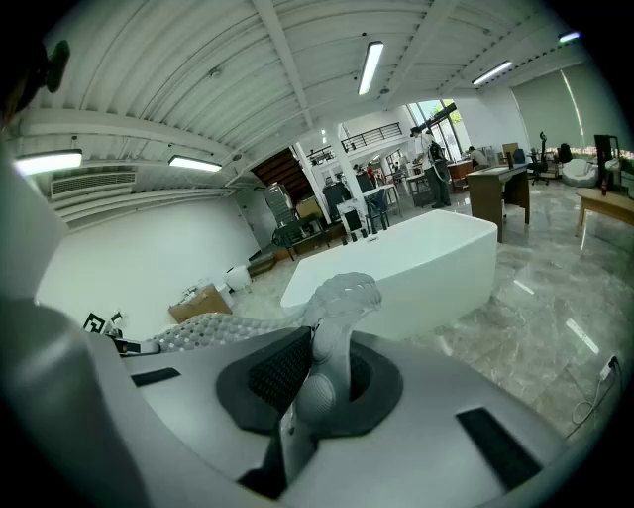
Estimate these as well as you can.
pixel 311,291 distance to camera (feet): 3.0
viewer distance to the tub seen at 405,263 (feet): 2.4
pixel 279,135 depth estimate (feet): 9.7
